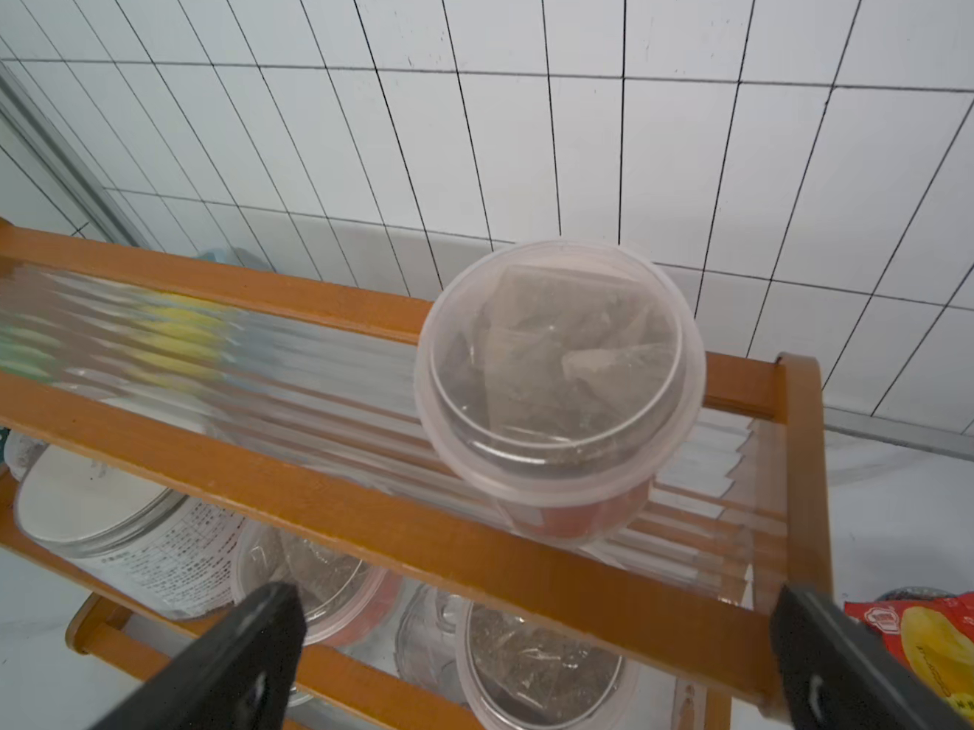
Lateral offset, tool tip to the lid located at x=81, y=497?
1: left by 21.3 centimeters
2: right by 21.3 centimeters
Answer: 1
In gripper-forward terms, how far away is the lid located at x=81, y=497 from the tips?
1: 7.5 centimeters
2: 10.7 centimeters
3: 5.3 centimeters
Answer: 2
